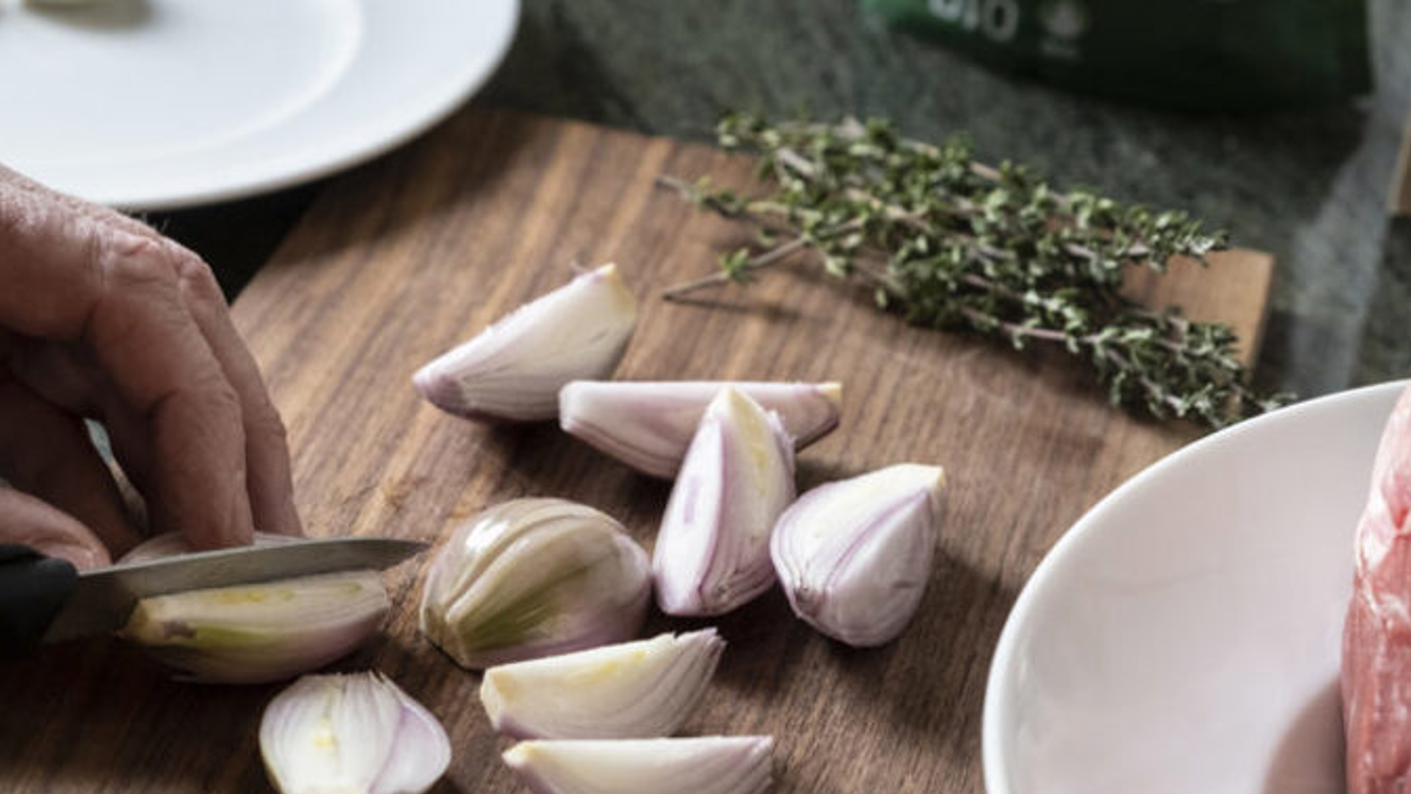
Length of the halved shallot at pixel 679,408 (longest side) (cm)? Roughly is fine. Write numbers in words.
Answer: Six centimetres
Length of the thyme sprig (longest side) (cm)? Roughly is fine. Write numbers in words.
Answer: Sixteen centimetres
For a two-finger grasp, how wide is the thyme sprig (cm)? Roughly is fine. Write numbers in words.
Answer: Four centimetres
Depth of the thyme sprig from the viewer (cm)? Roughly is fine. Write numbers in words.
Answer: Seventy-three centimetres
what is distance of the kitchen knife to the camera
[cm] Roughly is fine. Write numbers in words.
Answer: Fifty-nine centimetres
